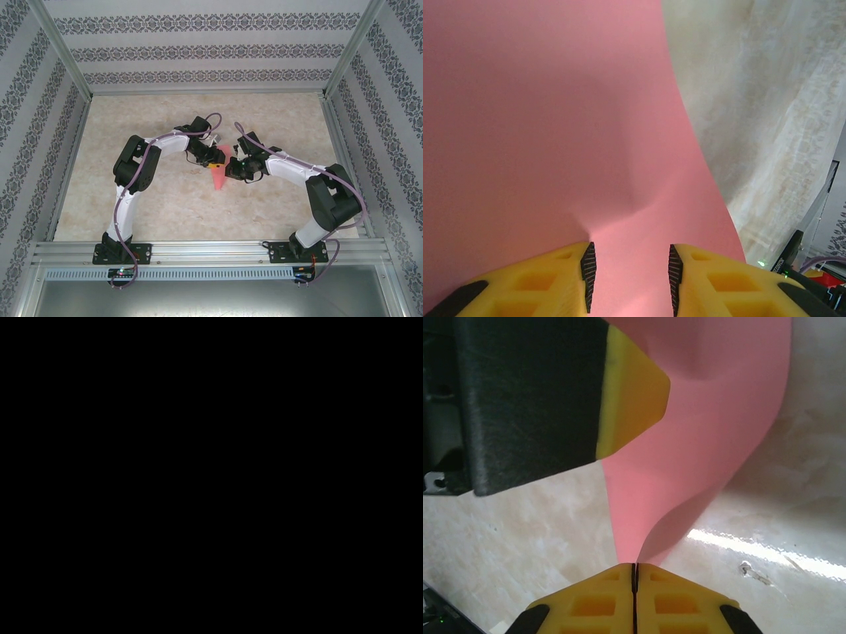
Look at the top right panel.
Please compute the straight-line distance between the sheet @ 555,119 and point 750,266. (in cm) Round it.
roughly 7 centimetres

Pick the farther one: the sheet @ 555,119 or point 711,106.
point 711,106

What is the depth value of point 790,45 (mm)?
roughly 165 millimetres

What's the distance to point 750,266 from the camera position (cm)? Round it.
roughly 7 centimetres

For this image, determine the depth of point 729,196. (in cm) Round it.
roughly 17 centimetres

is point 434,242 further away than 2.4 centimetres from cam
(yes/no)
yes

